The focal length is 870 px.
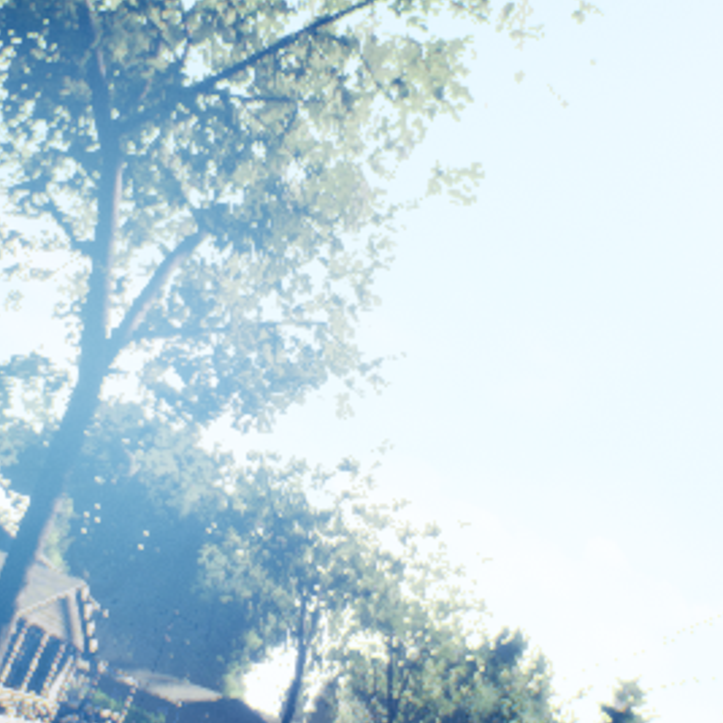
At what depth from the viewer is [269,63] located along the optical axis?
14.9 metres

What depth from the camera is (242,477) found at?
190ft

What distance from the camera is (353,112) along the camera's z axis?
15.2 metres

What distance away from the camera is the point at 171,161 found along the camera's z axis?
79.1ft

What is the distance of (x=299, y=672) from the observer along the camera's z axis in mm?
58422

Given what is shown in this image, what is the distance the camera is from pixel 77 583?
33519mm
